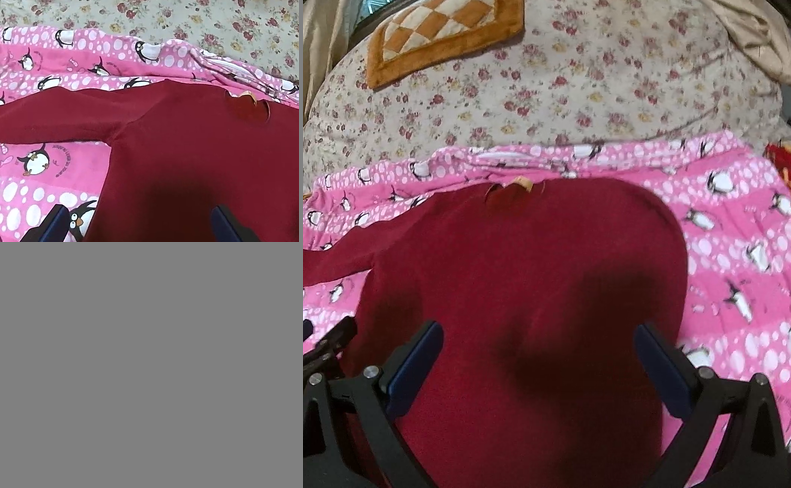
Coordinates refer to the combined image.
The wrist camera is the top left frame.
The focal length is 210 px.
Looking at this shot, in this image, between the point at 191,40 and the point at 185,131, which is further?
the point at 191,40

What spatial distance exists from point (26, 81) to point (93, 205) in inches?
14.14

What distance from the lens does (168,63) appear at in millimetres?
395

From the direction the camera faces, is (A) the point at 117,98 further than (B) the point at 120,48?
No

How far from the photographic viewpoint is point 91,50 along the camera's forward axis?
0.408 meters

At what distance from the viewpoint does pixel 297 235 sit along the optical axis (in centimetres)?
14.9

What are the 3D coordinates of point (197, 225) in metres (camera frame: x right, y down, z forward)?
(0.044, 0.093, 0.164)

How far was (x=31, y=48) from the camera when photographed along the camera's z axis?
1.366 ft

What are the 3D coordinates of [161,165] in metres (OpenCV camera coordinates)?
(0.012, 0.046, 0.212)

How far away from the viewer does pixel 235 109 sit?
12.79 inches

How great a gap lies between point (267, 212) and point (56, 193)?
221mm

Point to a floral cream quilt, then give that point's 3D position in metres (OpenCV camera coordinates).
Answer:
[174,4], at (0.057, -0.264, 0.406)

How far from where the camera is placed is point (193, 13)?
40.8 cm

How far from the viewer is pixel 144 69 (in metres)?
0.400

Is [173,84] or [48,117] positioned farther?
[173,84]

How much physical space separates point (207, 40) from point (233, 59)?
6.6cm

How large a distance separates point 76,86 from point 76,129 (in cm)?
17.4

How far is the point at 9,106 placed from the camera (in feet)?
0.982
